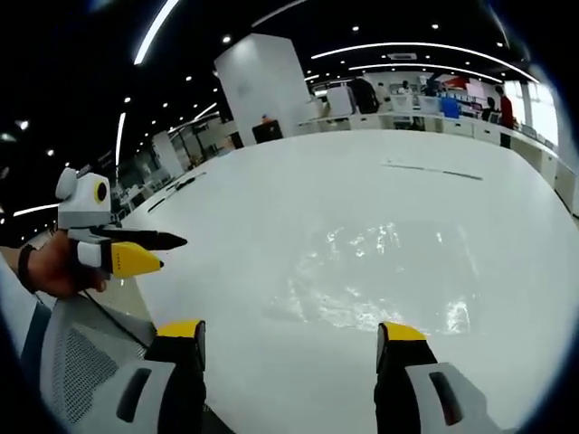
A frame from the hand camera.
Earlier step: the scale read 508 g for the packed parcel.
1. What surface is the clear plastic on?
A smooth white tabletop.
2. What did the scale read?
508 g.
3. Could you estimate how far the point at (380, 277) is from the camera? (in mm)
roughly 194 mm
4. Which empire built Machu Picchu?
The Inca Empire built Machu Picchu.
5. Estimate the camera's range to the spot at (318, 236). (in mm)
roughly 284 mm
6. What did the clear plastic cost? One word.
Unknown
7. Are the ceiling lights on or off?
They are on.
